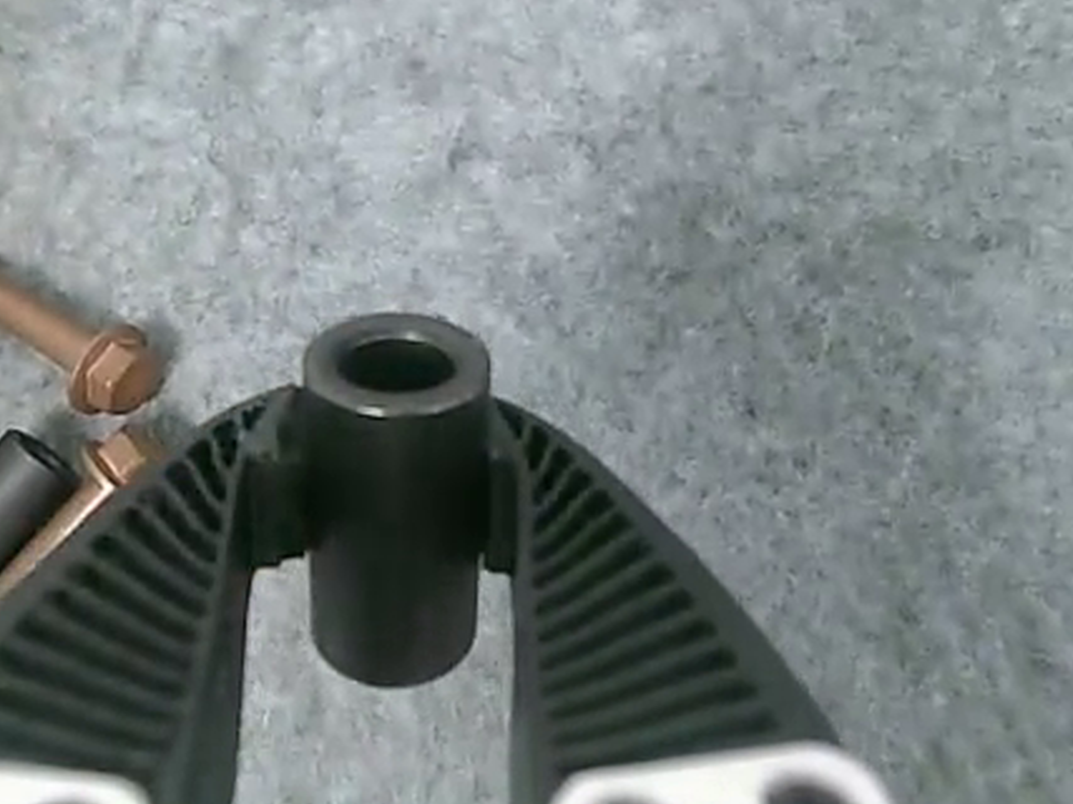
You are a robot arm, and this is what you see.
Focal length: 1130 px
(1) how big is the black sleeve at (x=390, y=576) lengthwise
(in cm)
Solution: It comes to about 4.3 cm.
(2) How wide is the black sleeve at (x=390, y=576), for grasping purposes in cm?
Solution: 2.0 cm or so.
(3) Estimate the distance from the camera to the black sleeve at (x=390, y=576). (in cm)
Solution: I'd estimate 12.1 cm.
